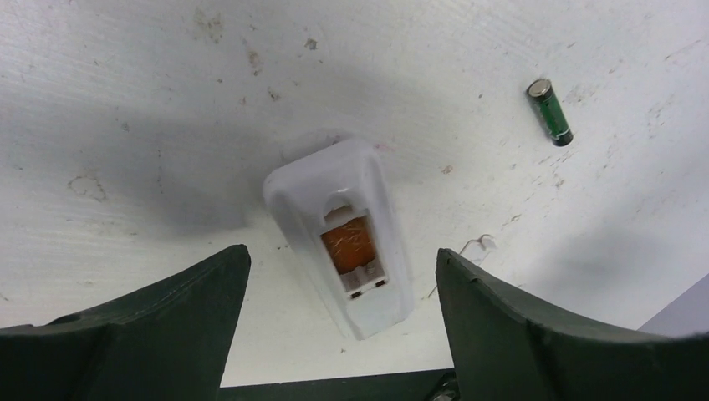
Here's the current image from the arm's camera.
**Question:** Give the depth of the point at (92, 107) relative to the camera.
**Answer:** 11.5 centimetres

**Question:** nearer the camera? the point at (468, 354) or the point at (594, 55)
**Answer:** the point at (468, 354)

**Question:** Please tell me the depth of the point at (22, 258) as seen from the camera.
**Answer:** 13.8 centimetres

